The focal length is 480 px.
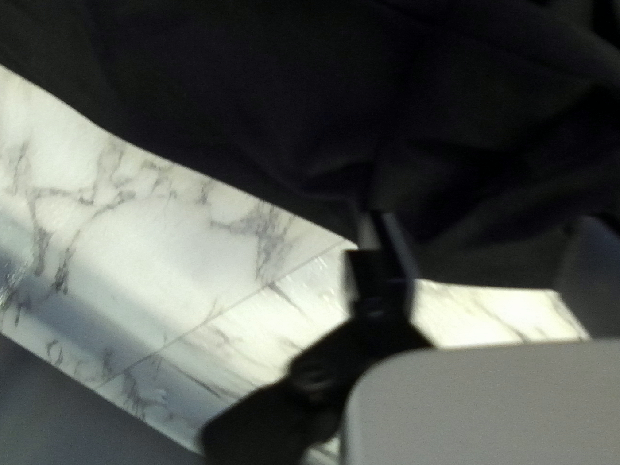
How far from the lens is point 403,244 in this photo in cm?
13.0

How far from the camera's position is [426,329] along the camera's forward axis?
28.9 centimetres

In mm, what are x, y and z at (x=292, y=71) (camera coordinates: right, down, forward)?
(-7, -63, 189)

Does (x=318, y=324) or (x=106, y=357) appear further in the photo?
(x=106, y=357)

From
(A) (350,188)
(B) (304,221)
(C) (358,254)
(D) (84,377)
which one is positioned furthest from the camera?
(D) (84,377)

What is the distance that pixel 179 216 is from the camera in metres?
0.281

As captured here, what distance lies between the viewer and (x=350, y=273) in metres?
0.132

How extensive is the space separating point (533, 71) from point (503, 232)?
2.27 inches

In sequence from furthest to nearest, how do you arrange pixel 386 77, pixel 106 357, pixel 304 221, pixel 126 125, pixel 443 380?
pixel 106 357, pixel 304 221, pixel 126 125, pixel 386 77, pixel 443 380

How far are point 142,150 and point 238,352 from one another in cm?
18.4

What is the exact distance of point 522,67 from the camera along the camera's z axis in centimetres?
15.1

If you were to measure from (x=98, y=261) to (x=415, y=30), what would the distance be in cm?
27.1

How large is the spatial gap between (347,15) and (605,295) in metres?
0.122

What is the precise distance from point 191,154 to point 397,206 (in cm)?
10.2

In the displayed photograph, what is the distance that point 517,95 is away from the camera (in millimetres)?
156

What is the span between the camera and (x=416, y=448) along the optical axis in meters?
0.065

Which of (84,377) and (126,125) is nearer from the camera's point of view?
(126,125)

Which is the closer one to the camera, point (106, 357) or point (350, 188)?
point (350, 188)

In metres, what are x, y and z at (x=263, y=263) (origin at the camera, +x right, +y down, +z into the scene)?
(-0.028, 0.019, 0.289)

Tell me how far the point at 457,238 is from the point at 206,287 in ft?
0.620

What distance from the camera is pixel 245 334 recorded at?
13.75 inches

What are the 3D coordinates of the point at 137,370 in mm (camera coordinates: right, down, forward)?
(-165, 132, 447)

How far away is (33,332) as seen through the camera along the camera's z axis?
1.490 ft
